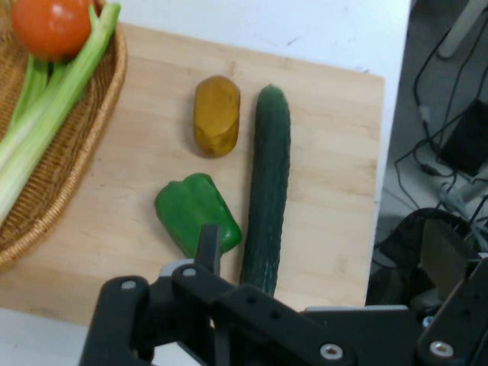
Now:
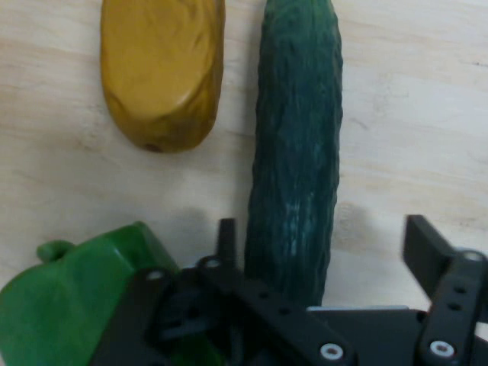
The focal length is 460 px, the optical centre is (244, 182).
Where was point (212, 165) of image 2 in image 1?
[234, 165]
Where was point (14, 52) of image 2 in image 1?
[146, 116]
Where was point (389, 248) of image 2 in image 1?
[314, 201]
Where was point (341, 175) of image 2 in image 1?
[292, 170]
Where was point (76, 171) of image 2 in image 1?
[173, 166]
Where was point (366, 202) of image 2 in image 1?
[303, 182]
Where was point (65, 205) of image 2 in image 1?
[168, 180]
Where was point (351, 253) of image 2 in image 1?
[297, 203]
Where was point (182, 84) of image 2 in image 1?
[226, 123]
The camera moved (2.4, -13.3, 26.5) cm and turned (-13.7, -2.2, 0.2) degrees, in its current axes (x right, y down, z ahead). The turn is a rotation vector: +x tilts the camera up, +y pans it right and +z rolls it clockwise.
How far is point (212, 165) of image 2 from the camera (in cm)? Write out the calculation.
Same point in image 1: (234, 165)
Lens distortion: small
Without the rotation = (234, 165) rotated by (13.7, 2.2, -0.2) degrees = (251, 52)
Parallax in y = 52 - 165 = -113 px
Pixels from centre = 52 - 182 = -130 px
Depth = (focal length * move down - pixels from centre * move ahead) / parallax = (460 * (-13.3) - (-130) * 26.5) / (-113) = (-6118 - (-3445)) / (-113) = -2673 / (-113) = 23.7 cm
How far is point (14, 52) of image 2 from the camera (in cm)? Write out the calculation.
Same point in image 1: (146, 116)
Lens distortion: small
Without the rotation = (146, 116) rotated by (13.7, 2.2, -0.2) degrees = (158, -1)
Parallax in x = 158 - 14 = 144 px
Pixels from centre = 158 - 244 = -86 px
Depth = (focal length * move right - pixels from centre * move ahead) / parallax = (460 * 2.4 - (-86) * 26.5) / 144 = (1104 - (-2279)) / 144 = 3383 / 144 = 23.5 cm
